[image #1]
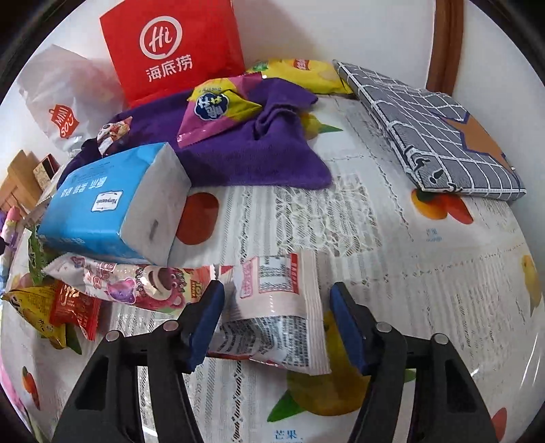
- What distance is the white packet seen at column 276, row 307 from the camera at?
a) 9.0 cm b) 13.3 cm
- a) 9.0 cm
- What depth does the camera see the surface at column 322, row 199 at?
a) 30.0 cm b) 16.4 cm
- b) 16.4 cm
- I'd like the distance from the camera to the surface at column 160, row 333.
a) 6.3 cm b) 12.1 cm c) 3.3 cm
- a) 6.3 cm
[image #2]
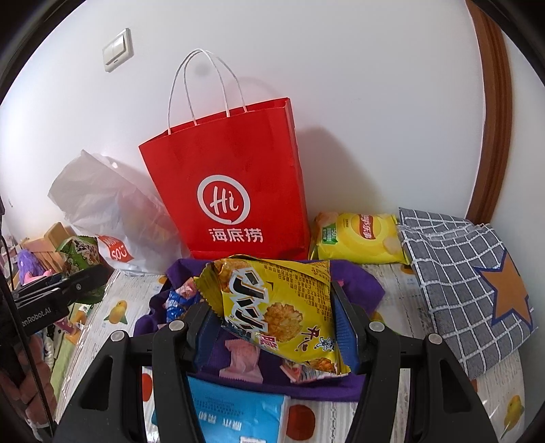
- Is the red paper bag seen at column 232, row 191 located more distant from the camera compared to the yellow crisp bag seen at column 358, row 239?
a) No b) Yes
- a) No
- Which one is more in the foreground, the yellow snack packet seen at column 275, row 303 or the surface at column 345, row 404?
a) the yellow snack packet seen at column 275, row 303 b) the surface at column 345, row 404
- a) the yellow snack packet seen at column 275, row 303
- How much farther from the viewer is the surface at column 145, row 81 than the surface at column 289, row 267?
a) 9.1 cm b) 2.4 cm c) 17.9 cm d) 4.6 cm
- c) 17.9 cm
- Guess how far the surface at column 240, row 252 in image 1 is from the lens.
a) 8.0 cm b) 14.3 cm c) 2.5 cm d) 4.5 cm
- b) 14.3 cm
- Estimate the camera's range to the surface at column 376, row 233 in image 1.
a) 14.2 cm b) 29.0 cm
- a) 14.2 cm
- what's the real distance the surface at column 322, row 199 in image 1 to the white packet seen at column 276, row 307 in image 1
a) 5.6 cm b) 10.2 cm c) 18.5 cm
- b) 10.2 cm
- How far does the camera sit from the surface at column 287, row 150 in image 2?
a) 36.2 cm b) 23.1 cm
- b) 23.1 cm
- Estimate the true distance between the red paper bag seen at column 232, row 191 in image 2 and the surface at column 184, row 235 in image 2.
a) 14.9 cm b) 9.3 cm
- a) 14.9 cm
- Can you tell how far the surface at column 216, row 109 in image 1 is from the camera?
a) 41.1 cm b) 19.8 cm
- b) 19.8 cm
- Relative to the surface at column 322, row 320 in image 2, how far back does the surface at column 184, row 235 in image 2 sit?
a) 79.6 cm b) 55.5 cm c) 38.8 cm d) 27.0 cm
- d) 27.0 cm
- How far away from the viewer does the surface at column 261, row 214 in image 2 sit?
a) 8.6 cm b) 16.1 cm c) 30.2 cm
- c) 30.2 cm
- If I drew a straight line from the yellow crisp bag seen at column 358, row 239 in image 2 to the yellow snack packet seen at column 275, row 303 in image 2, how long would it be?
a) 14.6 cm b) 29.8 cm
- b) 29.8 cm
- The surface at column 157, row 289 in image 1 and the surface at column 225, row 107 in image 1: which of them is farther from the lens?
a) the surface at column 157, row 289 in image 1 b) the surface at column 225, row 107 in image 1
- b) the surface at column 225, row 107 in image 1
